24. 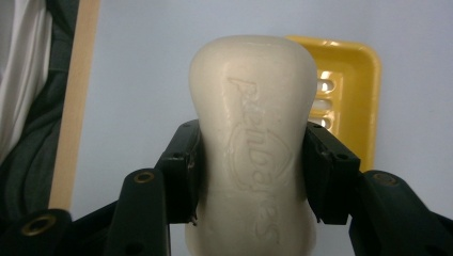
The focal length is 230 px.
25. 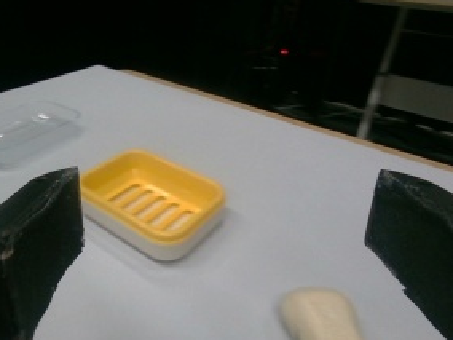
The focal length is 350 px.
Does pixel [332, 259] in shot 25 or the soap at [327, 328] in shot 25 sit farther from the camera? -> Pixel [332, 259] in shot 25.
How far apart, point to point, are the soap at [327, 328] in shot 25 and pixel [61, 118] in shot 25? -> 452 mm.
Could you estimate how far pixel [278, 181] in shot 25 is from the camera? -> 416 mm.
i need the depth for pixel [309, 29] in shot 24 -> 218 mm.
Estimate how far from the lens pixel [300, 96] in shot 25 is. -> 2060 mm.
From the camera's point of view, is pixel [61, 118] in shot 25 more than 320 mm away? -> Yes.
